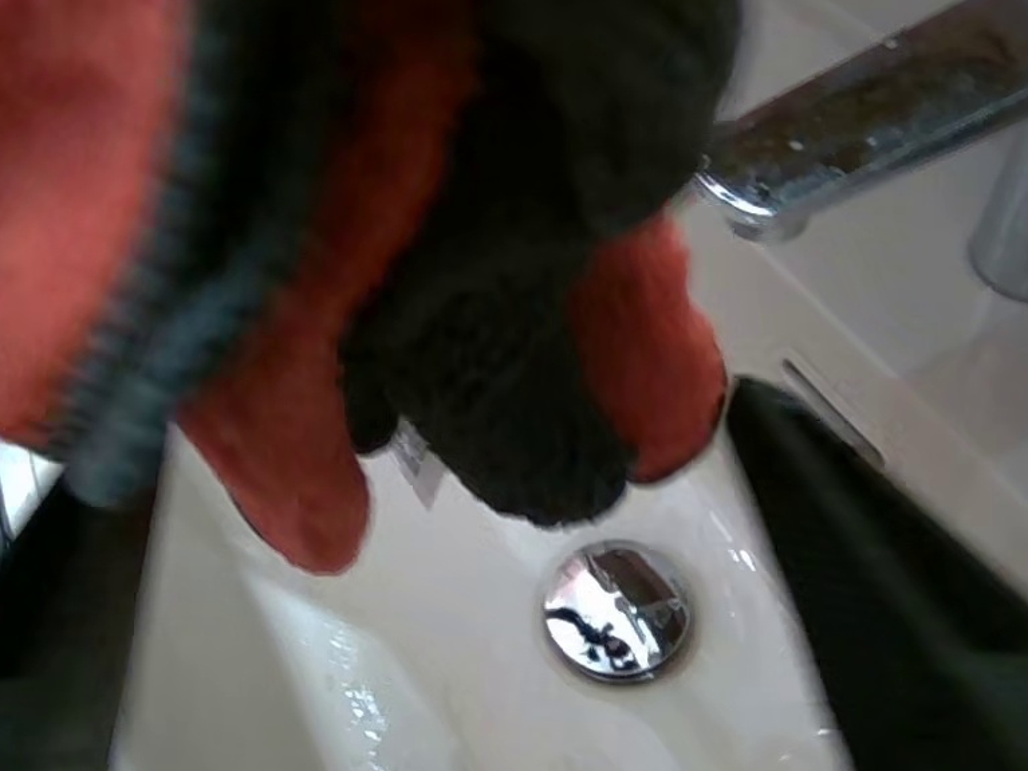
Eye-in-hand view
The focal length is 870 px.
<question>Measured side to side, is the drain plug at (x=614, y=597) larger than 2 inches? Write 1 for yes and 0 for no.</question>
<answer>1</answer>
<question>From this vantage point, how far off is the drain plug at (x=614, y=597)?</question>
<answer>41.9 centimeters</answer>
